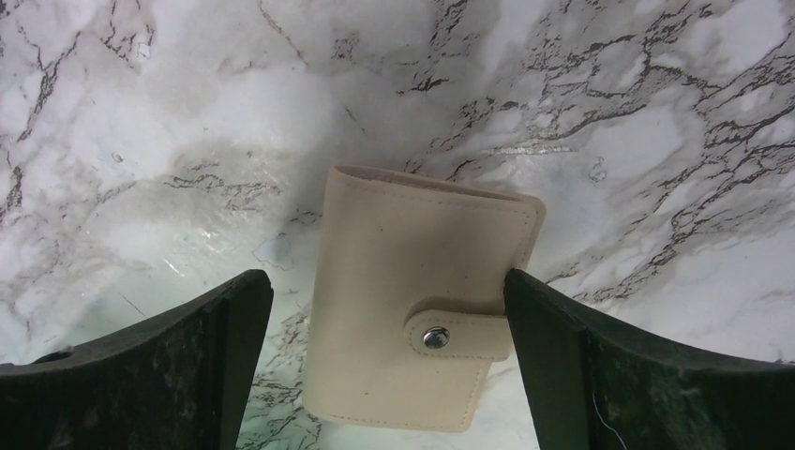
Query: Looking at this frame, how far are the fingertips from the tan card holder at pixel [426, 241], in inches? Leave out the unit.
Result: 0.9
